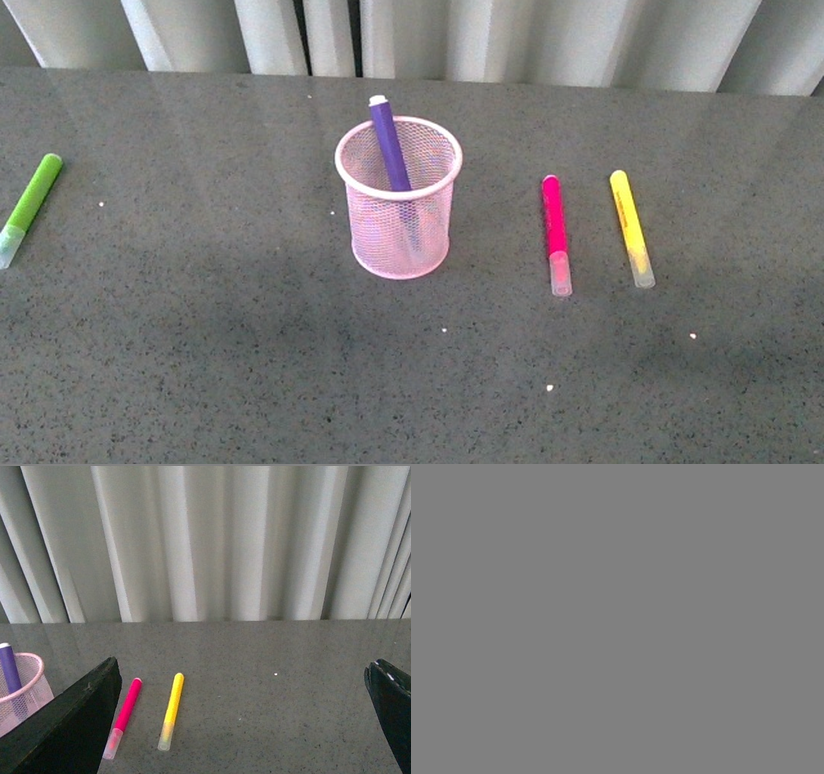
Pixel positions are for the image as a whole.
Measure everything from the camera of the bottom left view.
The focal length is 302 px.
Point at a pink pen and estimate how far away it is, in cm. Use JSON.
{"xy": [124, 717], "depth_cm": 42.1}
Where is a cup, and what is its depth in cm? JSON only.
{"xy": [14, 696], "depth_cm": 34.3}
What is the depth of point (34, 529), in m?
0.562
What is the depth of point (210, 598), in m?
0.680
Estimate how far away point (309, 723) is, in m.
0.418
